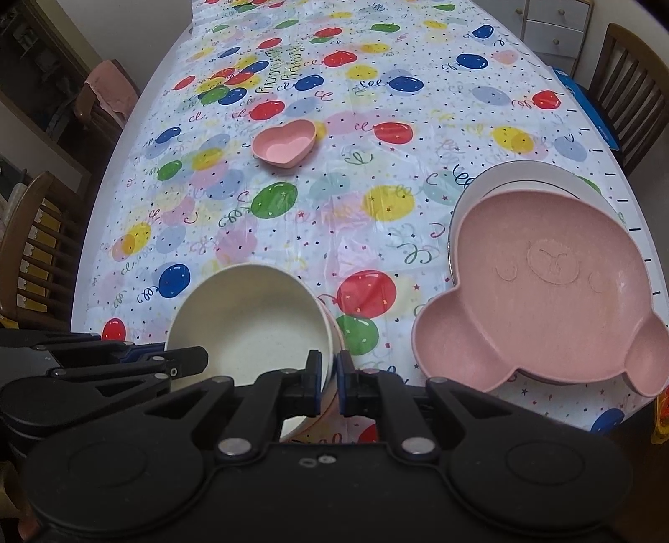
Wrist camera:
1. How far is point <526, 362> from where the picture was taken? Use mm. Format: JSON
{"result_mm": 172}
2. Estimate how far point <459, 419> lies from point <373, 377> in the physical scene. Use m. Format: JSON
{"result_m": 0.039}
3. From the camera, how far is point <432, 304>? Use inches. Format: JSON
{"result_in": 7.7}
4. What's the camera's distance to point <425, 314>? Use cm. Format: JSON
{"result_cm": 19.4}
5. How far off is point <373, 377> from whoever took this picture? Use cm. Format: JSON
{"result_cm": 10.0}
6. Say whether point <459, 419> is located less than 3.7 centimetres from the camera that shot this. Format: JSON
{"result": false}
